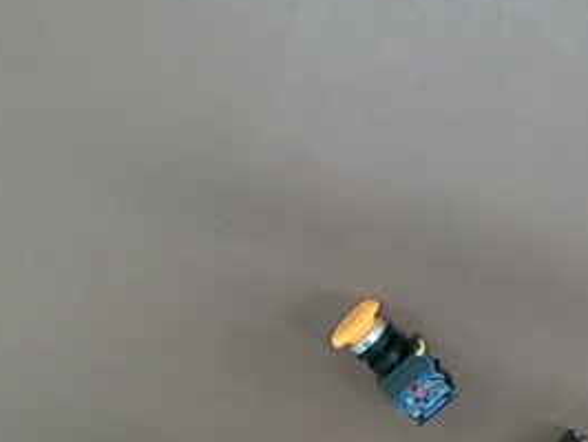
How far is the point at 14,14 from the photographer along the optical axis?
552mm

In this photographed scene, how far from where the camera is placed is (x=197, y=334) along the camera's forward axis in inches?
22.43

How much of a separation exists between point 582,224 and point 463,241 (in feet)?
0.249

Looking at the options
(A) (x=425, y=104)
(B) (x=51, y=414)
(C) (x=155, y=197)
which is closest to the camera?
(A) (x=425, y=104)

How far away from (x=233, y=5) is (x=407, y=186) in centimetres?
15.2

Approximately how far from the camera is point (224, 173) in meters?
0.549

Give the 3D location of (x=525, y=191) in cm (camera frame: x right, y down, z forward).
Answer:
(14.4, -1.9, 52.2)

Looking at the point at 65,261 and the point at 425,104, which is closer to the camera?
the point at 425,104

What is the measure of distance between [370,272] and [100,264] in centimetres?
17.4

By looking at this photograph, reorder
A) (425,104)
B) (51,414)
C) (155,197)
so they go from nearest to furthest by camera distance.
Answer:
(425,104) < (155,197) < (51,414)

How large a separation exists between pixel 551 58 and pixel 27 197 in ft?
1.114

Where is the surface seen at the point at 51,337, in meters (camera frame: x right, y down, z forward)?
(-0.156, 0.077, 0.585)

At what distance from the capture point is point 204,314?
0.567 meters

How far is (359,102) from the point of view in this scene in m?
0.529

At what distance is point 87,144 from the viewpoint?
1.834 feet

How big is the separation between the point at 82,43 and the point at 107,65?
19mm

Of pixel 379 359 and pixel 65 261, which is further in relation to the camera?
pixel 65 261

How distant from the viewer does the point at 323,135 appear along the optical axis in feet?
1.758

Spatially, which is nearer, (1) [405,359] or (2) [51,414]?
(1) [405,359]

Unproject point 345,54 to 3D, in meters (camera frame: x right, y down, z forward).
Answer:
(0.033, -0.101, 0.525)

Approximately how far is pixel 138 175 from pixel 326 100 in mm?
128

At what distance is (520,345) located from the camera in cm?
53.9

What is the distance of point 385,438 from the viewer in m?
0.563
